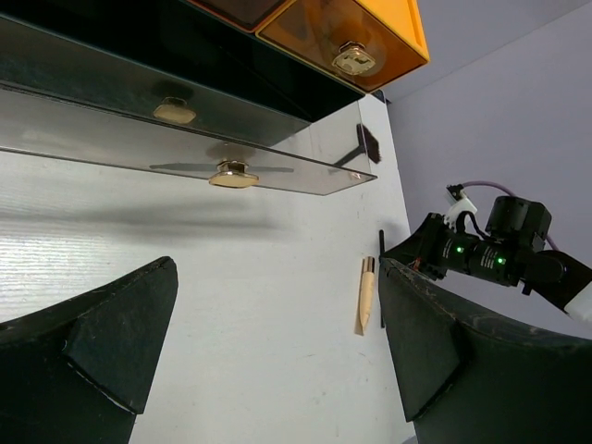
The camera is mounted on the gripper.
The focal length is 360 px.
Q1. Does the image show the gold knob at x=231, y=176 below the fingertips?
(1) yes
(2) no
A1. (2)

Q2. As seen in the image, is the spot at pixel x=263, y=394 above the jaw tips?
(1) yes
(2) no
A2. (2)

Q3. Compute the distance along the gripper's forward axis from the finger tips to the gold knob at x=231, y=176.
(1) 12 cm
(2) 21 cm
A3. (1)

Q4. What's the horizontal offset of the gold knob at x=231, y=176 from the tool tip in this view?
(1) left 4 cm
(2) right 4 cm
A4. (1)

